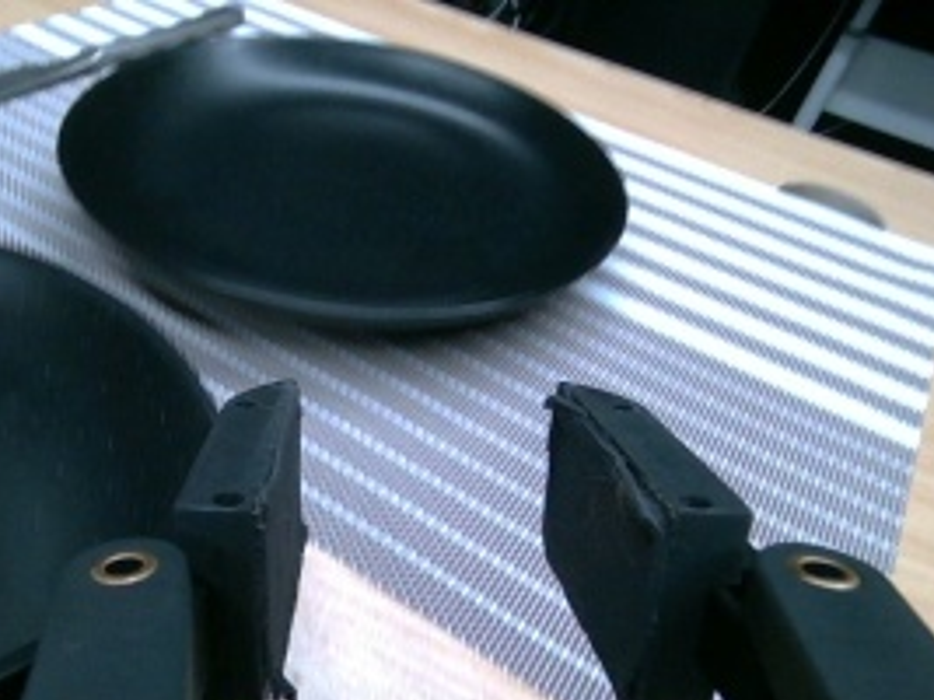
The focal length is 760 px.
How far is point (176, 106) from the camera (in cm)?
31.7
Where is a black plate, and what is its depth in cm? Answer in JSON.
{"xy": [334, 183], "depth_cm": 30.2}
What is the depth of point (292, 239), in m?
0.271
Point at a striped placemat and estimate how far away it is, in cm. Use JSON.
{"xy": [757, 313], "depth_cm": 28.8}
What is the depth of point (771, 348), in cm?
27.3
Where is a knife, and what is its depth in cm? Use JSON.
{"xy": [5, 85], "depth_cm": 34.3}
